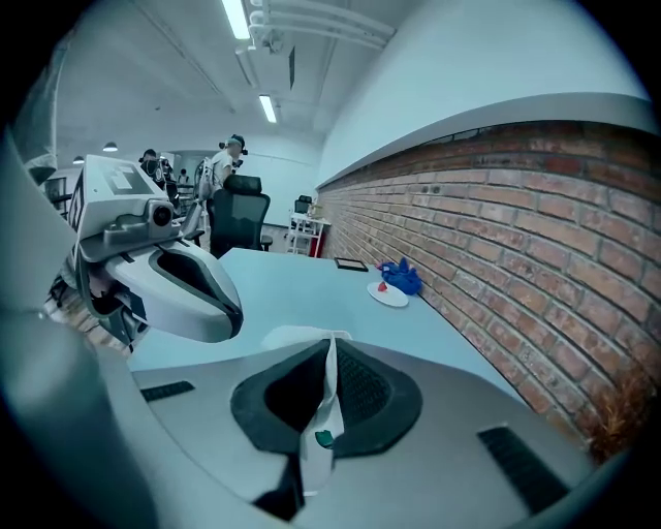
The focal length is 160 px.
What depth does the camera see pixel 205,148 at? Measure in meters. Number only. 3.309
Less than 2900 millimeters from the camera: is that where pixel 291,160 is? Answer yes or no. no
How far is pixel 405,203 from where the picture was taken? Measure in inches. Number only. 29.9
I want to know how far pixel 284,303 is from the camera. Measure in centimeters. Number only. 39.2
